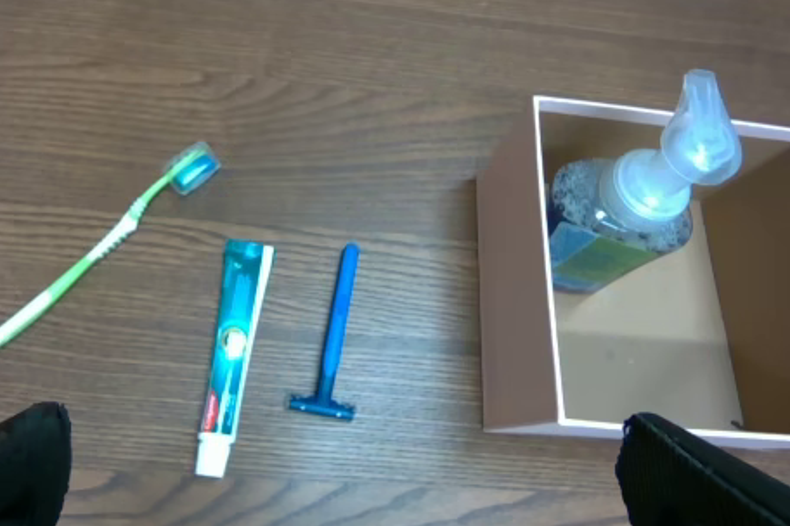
1. Is it true that the toothpaste tube is anywhere but the right half of the image?
yes
2. Scanning the photo from its left edge to its right, does the centre come before or after the bottle near (617, 199)?
before
3. From the camera's view, which side of the toothpaste tube, right or left, is farther from the gripper?
left
4. Is the horizontal gap from the bottle near (617, 199) to the left edge bigger than half the image width?
yes
